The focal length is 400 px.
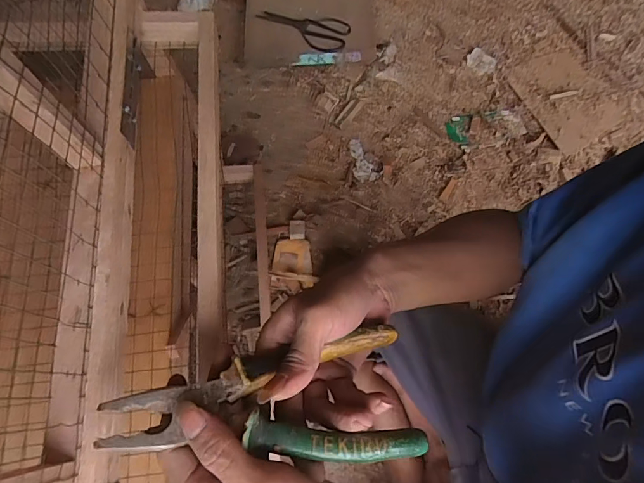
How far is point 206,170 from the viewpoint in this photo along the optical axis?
36.9 centimetres

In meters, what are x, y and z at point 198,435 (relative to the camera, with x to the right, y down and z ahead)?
(-0.067, 0.106, 0.219)

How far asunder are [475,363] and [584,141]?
0.52 metres

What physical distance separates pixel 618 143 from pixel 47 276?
0.97 metres

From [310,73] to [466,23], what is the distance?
39.2 centimetres

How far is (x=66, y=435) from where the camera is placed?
0.25 meters

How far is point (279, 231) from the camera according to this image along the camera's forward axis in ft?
2.56

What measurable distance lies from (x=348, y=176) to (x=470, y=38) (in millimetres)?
454

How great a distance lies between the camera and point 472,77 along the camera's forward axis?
34.78 inches

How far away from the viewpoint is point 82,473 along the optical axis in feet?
0.82

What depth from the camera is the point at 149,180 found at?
0.39m

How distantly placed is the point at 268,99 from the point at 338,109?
0.15 meters

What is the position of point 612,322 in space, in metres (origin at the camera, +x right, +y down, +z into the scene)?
(0.193, 0.054, 0.268)

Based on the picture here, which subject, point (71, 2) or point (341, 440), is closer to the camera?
point (341, 440)

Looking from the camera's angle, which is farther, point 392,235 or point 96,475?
point 392,235

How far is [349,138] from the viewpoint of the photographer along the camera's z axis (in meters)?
0.83

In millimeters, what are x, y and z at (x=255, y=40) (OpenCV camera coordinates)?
(-142, -427, 856)

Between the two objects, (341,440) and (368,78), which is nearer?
(341,440)

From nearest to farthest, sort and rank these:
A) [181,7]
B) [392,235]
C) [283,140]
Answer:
[392,235] → [283,140] → [181,7]

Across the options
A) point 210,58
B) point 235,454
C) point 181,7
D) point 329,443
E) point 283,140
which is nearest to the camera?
point 235,454

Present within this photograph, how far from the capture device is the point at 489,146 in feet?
2.67

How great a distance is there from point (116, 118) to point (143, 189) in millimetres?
68

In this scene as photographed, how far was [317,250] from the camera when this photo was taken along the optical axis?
0.77 metres
